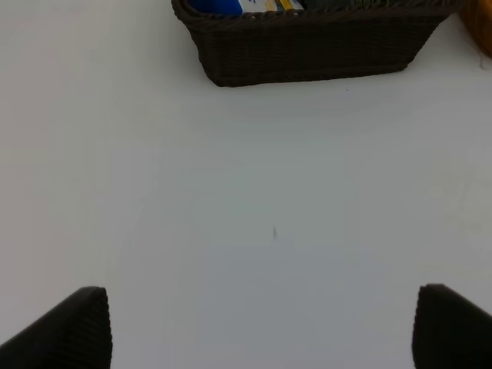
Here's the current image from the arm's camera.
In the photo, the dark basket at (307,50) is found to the right of the gripper.
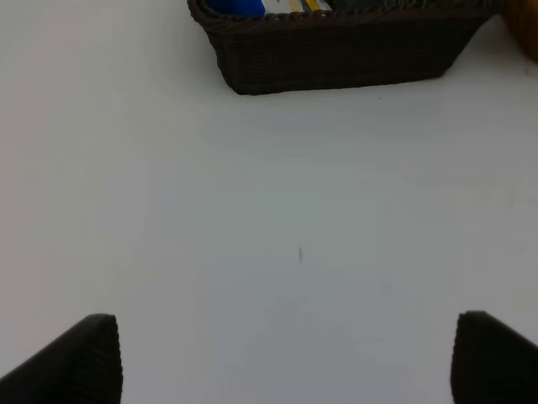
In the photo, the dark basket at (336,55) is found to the right of the gripper.
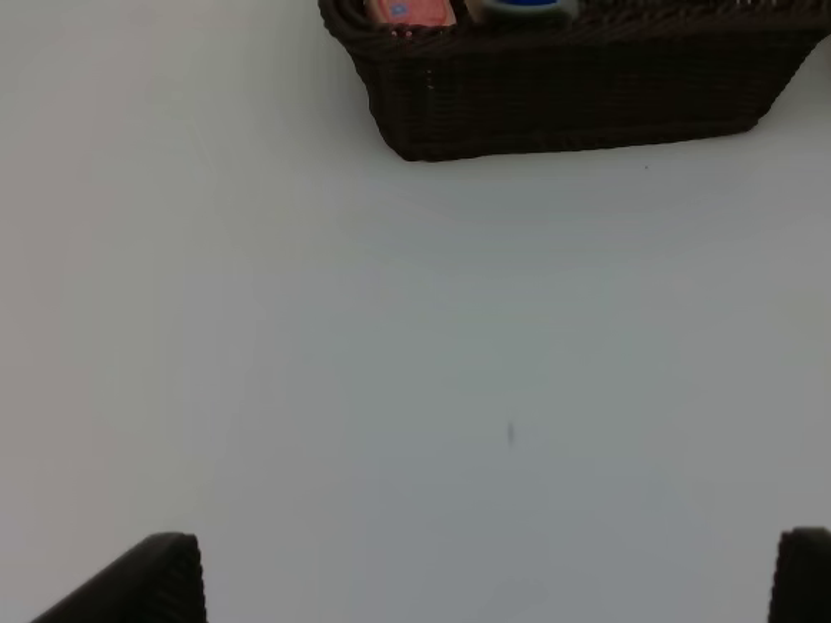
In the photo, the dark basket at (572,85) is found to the right of the gripper.
